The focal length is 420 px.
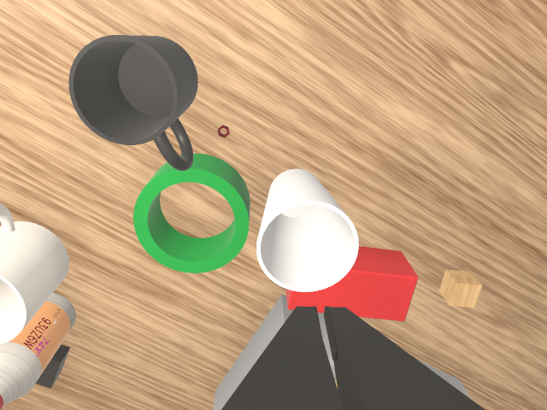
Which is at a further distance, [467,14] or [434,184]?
[434,184]

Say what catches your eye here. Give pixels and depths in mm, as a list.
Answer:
- cup (304,235): 382 mm
- bottle (34,348): 378 mm
- cube (460,288): 421 mm
- mug (136,91): 364 mm
- block (367,287): 386 mm
- nut (223,135): 380 mm

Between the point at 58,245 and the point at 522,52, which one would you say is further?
the point at 58,245

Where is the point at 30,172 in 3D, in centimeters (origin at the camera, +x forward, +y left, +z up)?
(39.2, 22.8, 3.1)

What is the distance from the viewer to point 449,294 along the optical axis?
430 mm

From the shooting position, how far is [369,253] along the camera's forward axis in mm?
417

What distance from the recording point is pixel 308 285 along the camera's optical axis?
319 millimetres

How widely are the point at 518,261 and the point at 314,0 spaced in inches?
13.26

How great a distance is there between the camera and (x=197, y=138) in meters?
0.385

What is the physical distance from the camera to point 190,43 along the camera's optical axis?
0.354 metres

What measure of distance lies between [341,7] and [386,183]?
0.164 meters

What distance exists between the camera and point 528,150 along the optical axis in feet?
1.305

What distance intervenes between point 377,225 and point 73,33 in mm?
326

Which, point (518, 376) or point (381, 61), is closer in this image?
point (381, 61)

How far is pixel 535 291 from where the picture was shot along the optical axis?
45.8 centimetres

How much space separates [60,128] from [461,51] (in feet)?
1.187

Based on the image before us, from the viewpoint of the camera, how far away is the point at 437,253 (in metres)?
0.436

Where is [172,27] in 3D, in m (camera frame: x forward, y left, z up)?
(0.349, 0.085, 0.148)
